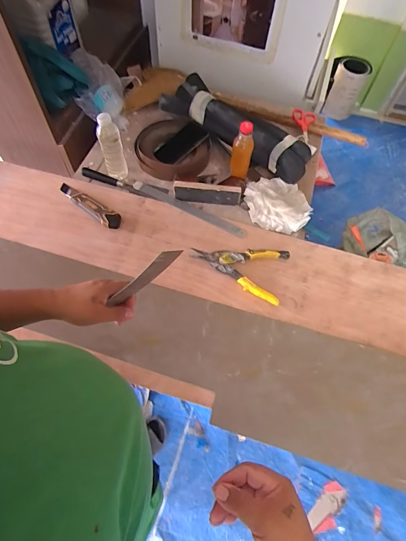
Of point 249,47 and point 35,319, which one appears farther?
point 249,47

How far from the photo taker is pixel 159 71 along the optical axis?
3.740ft

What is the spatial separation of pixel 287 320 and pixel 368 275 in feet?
0.806

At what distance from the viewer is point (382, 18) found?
181.0 cm

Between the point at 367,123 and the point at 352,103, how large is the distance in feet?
0.601

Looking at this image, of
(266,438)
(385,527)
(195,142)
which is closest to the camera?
(266,438)

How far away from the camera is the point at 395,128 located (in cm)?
221.2

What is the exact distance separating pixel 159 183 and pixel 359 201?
4.761ft

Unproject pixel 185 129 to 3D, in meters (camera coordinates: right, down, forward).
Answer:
(-0.054, -0.426, 0.982)

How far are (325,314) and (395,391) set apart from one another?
0.202 metres

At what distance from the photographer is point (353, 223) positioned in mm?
1117

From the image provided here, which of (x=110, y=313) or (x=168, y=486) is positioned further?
(x=168, y=486)

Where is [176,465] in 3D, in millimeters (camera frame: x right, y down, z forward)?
(-104, 756, 1257)

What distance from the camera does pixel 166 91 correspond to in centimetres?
102.7

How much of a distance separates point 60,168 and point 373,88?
81.54 inches

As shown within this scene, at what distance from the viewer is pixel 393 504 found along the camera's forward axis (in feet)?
4.018

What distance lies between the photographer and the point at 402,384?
669 millimetres

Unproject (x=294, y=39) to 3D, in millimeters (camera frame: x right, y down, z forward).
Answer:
(278, -700, 983)

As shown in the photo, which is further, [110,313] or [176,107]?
[176,107]

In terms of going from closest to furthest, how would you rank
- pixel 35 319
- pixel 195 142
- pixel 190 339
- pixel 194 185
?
1. pixel 35 319
2. pixel 190 339
3. pixel 194 185
4. pixel 195 142

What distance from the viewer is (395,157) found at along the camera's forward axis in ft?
6.787

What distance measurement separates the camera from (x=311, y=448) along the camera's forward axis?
2.007ft

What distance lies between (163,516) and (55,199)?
1125 mm
